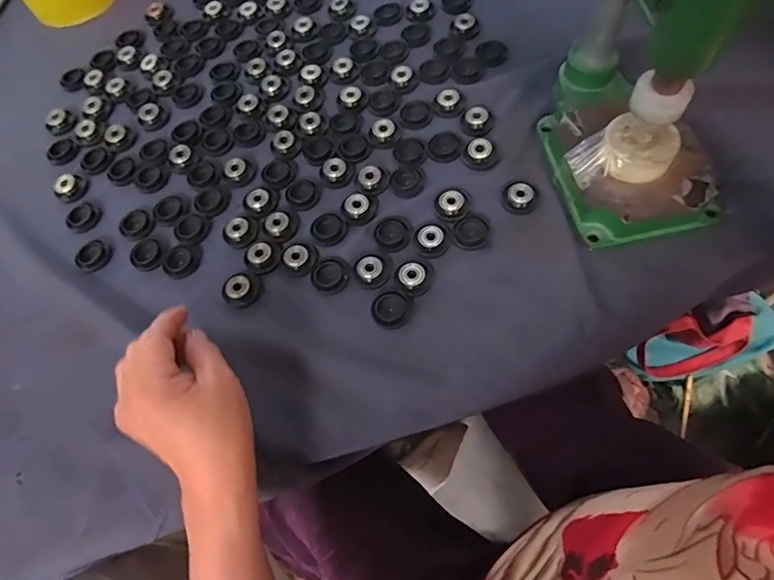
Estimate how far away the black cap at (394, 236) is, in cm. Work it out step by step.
Edges: (373, 234), (410, 234)
Actual size: about 3.3 cm
Size in pixels = 410 - 373 = 37 px
Focal length: about 500 px
Distance from the camera = focal length * actual size / size in pixels = 500 * 3.3 / 37 = 44.6 cm
